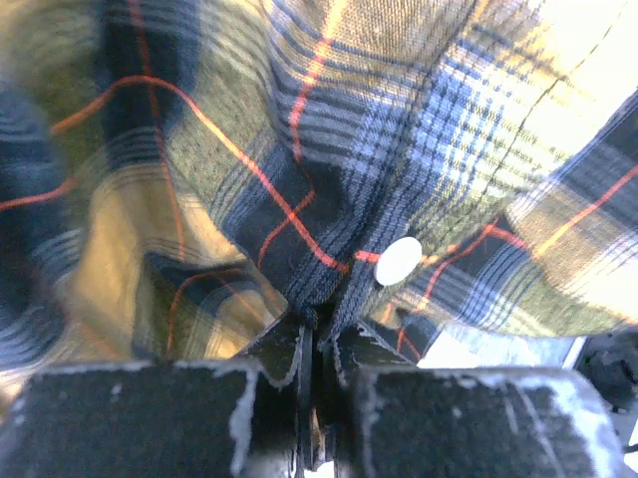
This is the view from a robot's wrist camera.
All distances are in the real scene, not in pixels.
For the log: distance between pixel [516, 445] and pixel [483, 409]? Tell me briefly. Roughly 3mm in a straight line.
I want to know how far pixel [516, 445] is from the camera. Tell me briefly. Approximately 30mm.
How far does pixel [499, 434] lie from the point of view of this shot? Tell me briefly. 30mm, roughly.
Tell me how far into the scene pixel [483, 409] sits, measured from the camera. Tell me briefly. Depth: 32mm.
